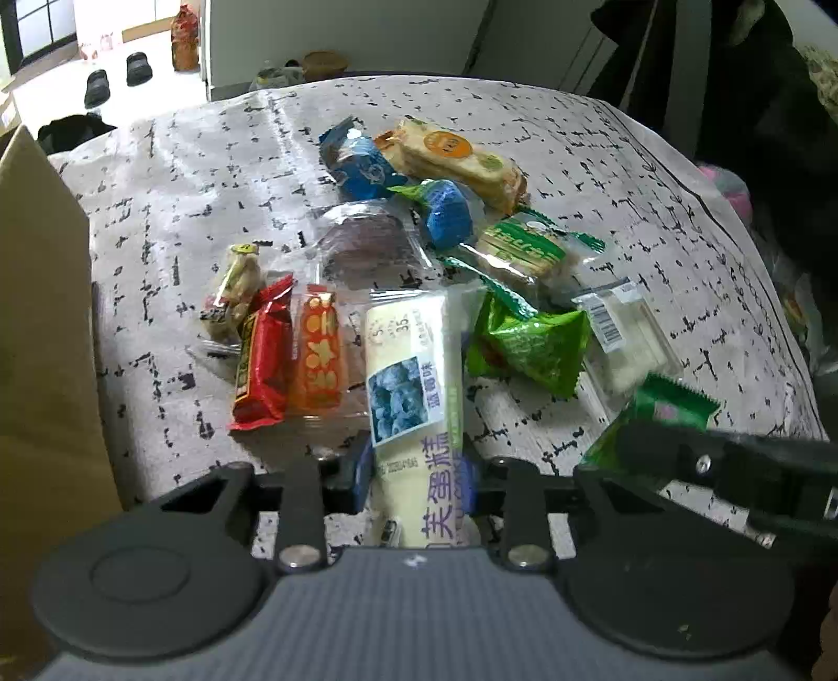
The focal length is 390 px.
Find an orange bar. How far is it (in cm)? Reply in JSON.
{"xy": [317, 350], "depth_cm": 15.4}
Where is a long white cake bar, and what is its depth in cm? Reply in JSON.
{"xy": [414, 376], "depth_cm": 14.4}
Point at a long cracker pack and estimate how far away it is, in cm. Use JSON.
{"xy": [456, 156], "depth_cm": 22.7}
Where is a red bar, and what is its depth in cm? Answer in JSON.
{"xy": [265, 355], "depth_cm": 14.8}
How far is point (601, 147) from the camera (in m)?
0.32
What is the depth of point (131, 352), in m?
0.15
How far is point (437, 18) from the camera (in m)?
0.97
